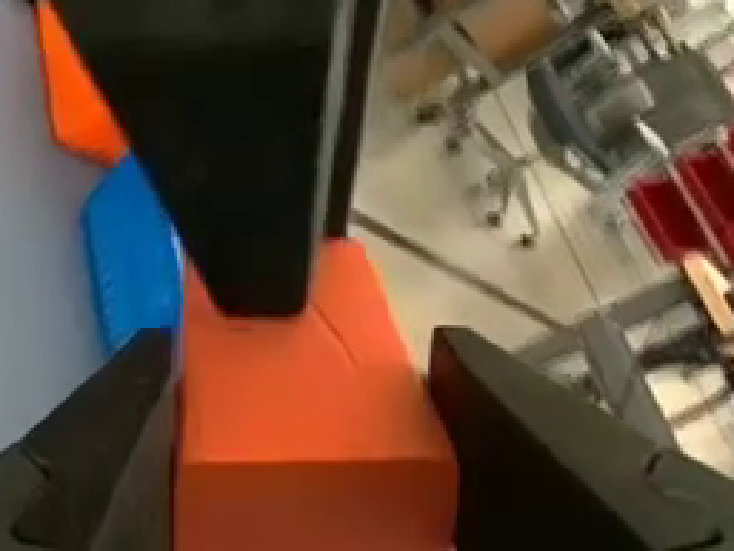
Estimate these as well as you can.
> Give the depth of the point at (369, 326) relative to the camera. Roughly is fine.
Approx. 12 centimetres.
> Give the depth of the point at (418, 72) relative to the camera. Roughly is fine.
Approx. 398 centimetres.
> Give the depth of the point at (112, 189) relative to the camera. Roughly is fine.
Approx. 39 centimetres.
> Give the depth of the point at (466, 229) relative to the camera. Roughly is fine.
Approx. 384 centimetres.
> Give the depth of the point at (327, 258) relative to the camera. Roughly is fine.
Approx. 13 centimetres.
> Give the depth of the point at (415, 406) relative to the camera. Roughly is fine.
Approx. 11 centimetres.
